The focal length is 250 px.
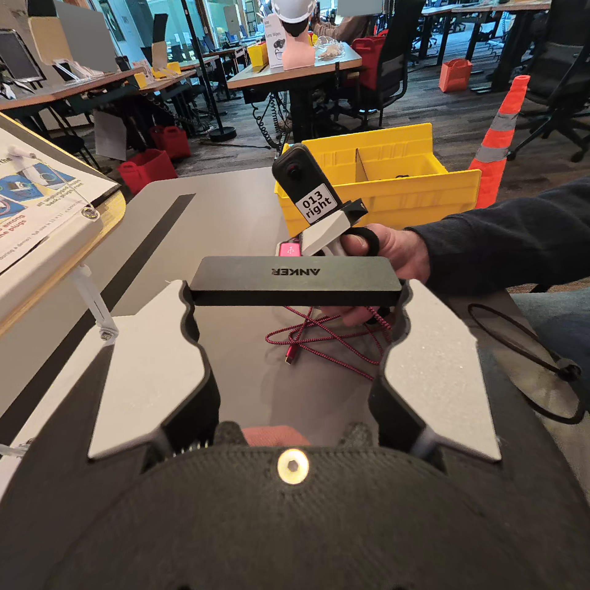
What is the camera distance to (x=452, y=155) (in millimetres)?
2155

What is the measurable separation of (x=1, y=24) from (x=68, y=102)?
5299 millimetres

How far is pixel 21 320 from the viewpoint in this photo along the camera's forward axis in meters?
0.410

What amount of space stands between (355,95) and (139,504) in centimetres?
260.4

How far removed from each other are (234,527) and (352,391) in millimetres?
239

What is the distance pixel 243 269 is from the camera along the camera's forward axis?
13.5 cm

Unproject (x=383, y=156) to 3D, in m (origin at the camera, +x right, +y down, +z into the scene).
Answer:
(0.180, -0.280, 0.502)

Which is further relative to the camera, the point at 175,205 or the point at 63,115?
the point at 63,115

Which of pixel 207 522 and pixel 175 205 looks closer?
pixel 207 522

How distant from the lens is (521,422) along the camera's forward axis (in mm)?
60

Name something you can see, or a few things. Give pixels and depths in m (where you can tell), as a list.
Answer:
- sign board (48, 204): 0.215 m
- black USB hub (293, 277): 0.130 m
- orange cone (501, 134): 1.043 m
- pink braided cable (322, 335)
- yellow bin (383, 194): 0.362 m
- grey table (223, 217): 0.545 m

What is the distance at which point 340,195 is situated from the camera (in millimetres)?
363

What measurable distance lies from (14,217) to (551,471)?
329 mm

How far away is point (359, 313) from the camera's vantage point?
244mm

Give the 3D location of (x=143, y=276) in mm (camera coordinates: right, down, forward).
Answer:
(-271, -34, 444)

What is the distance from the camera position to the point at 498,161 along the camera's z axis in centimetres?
110.3

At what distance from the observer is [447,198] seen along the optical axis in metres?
0.360
